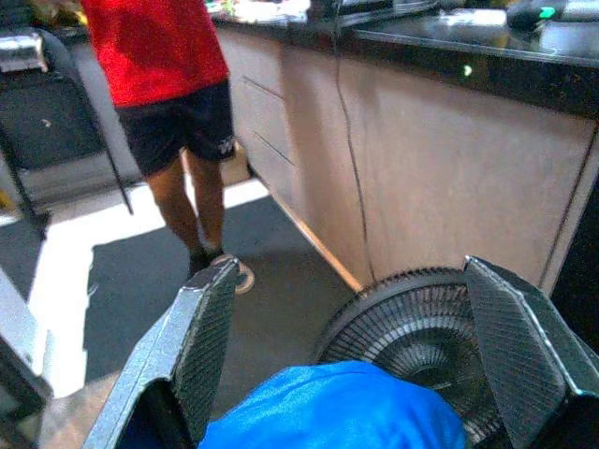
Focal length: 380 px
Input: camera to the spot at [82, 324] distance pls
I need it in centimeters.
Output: 127.0 cm from the camera.
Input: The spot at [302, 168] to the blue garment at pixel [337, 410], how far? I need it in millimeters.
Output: I'd say 1060 mm.
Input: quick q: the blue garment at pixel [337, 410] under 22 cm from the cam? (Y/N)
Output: N
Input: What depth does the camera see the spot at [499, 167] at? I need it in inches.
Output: The camera is 22.6 in from the spot at [499, 167].
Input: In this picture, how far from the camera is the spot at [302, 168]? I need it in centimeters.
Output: It's 130.5 cm away.
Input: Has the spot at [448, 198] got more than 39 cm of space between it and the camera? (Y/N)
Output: Y
